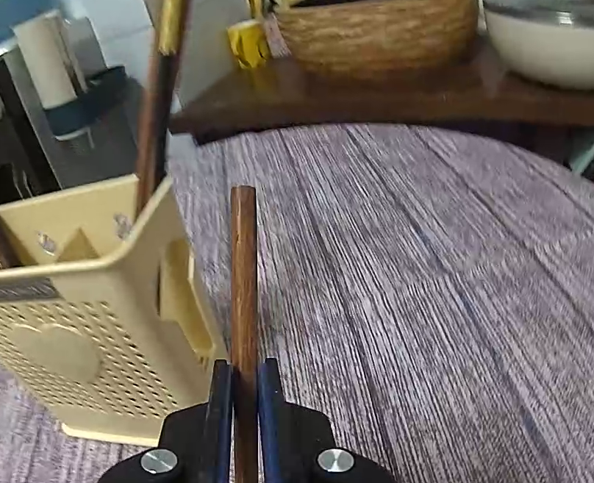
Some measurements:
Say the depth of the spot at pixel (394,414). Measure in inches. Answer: 9.8 inches
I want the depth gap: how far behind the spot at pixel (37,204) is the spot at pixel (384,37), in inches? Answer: 16.1 inches
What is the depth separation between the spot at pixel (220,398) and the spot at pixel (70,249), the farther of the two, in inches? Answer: 5.1 inches
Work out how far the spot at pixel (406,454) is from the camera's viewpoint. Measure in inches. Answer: 8.9 inches
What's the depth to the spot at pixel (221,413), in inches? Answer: 3.5 inches
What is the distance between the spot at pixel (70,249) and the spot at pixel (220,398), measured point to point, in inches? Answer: 6.8 inches
